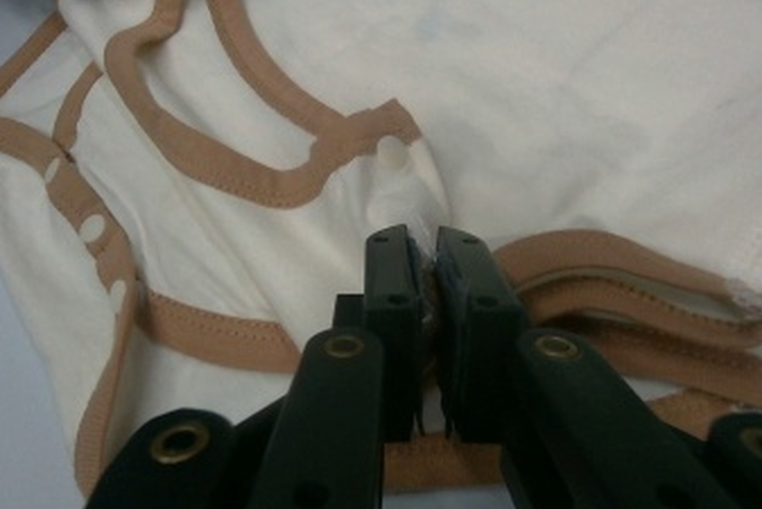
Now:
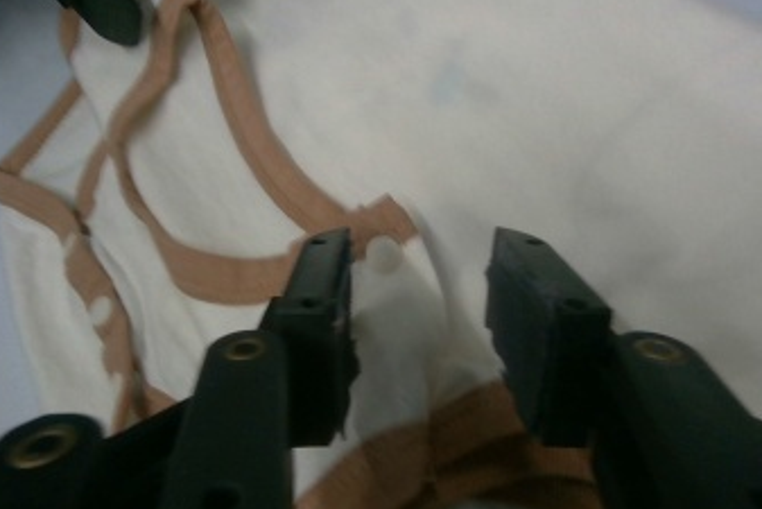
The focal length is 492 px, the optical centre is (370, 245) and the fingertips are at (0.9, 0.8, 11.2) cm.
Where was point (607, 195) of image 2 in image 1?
[582, 105]
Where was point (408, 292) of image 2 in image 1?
[416, 187]
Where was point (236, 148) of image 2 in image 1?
[240, 77]
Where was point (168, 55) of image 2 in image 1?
[175, 7]
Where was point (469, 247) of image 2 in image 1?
[465, 152]
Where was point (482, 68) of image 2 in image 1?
[464, 12]
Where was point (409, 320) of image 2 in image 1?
[420, 206]
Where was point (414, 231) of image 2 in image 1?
[418, 134]
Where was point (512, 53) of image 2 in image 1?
out of view
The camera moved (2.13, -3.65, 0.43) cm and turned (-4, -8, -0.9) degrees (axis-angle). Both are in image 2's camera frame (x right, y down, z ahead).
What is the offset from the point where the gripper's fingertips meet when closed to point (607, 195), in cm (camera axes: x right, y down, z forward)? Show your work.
In image 1: (582, 105)
Lens distortion: small
With the camera's turn undone = (582, 105) rotated by (4, 8, 0.9) degrees = (678, 59)
Disparity in y = 59 - 195 = -136 px
Pixels from centre = 59 - 245 = -186 px
Depth = (focal length × move down - pixels from centre × move ahead) / disparity = (492 × (-3.65) - (-186) × 0.43) / (-136) = (-1795.8 - (-79.98)) / (-136) = -1715.82 / (-136) = 12.6 cm
Right of the camera = (x - centre x) × depth / focal length = (607 - 370) × 12.6 / 492 = 6.1 cm
Down from the camera = (y - centre y) × depth / focal length = (195 - 245) × 12.6 / 492 = -1.3 cm
From the fingertips = (right, down, depth) - fingertips = (6.1, -1.3, 12.6) - (0.9, 0.8, 11.2) = (5.2, -2.1, 1.4) cm
Between the fingers? no
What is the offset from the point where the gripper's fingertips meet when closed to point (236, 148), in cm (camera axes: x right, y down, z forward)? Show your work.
In image 1: (240, 77)
Lens distortion: small
With the camera's turn undone = (240, 77) rotated by (4, 8, 0.9) degrees = (312, 41)
Disparity in y = 41 - 148 = -107 px
Pixels from centre = 41 - 245 = -204 px
Depth = (focal length × move down - pixels from centre × move ahead) / disparity = (492 × (-3.65) - (-204) × 0.43) / (-107) = (-1795.8 - (-87.72)) / (-107) = -1708.08 / (-107) = 16.0 cm
Right of the camera = (x - centre x) × depth / focal length = (236 - 370) × 16.0 / 492 = -4.4 cm
Down from the camera = (y - centre y) × depth / focal length = (148 - 245) × 16.0 / 492 = -3.2 cm
From the fingertips = (right, down, depth) - fingertips = (-4.4, -3.2, 16.0) - (0.9, 0.8, 11.2) = (-5.3, -4.0, 4.8) cm
Between the fingers? no
